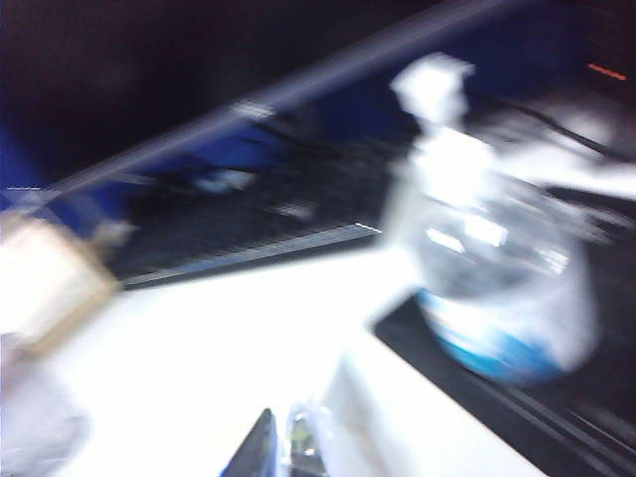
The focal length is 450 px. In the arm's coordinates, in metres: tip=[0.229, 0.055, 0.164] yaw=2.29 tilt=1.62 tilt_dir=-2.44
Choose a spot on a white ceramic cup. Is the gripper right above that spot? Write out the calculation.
White ceramic cup: at (36, 422)
Spot straight below the gripper: below the picture
Error right in the picture ~ -0.353 m
Error up in the picture ~ 0.216 m
Picture right, in the arm's axes = (cos(yaw), sin(yaw)) = (cos(2.29), sin(2.29)) = (-0.659, 0.752)
Picture up, in the arm's axes = (-sin(yaw), cos(yaw)) = (-0.752, -0.659)
Move = error right * picture right + error up * picture up = -0.353 * (-0.659, 0.752) + 0.216 * (-0.752, -0.659) = (0.070, -0.408) m
New position = tip + move = (0.229, 0.055) + (0.070, -0.408) = (0.299, -0.353) m
Length of the move = sqrt(0.070**2 + (-0.408)**2) = 0.414 m
Lined up (within 0.02 m)? 0.414 >= 0.02, so no
